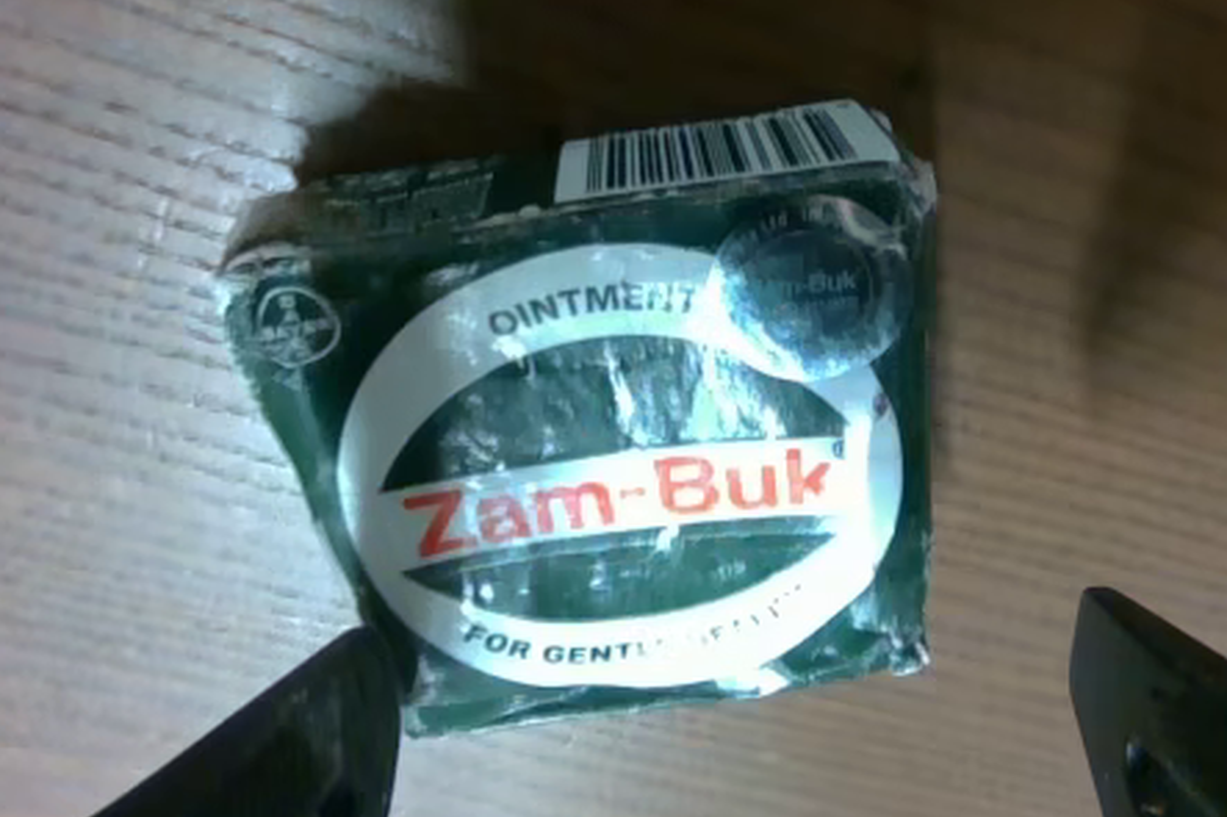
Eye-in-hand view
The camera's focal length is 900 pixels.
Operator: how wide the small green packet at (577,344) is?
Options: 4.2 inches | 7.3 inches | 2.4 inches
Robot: 2.4 inches
